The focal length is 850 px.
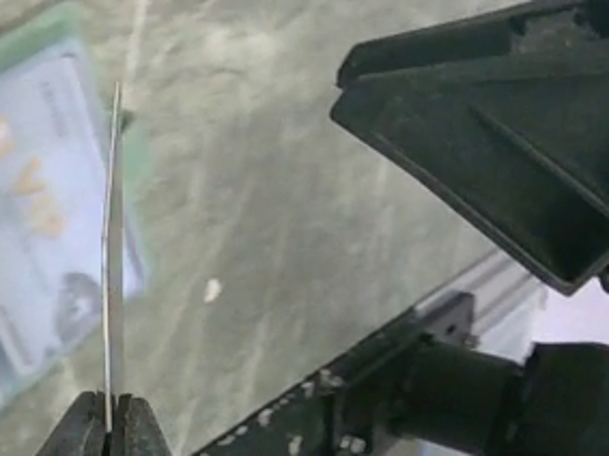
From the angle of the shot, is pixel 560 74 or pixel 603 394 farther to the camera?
pixel 603 394

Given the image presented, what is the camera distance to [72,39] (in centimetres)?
25.7

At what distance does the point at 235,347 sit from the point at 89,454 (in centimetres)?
27.0

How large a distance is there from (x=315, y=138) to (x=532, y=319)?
1.473 feet

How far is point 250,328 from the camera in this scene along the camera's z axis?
392 millimetres

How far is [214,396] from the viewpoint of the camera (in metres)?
0.374

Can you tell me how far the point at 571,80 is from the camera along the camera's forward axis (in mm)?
225

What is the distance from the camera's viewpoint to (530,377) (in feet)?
1.623

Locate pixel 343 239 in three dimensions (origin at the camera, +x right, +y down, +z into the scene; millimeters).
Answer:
(19, 7, 457)

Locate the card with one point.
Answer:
(112, 241)

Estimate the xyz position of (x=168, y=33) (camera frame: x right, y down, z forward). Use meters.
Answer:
(-0.050, -0.071, 0.311)

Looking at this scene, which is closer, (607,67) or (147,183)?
(607,67)

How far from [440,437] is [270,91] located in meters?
0.254

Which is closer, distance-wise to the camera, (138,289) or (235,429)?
(138,289)

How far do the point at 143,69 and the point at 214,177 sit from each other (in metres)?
0.062

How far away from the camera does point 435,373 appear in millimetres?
521

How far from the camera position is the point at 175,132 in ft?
1.055

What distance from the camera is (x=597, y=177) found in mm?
233
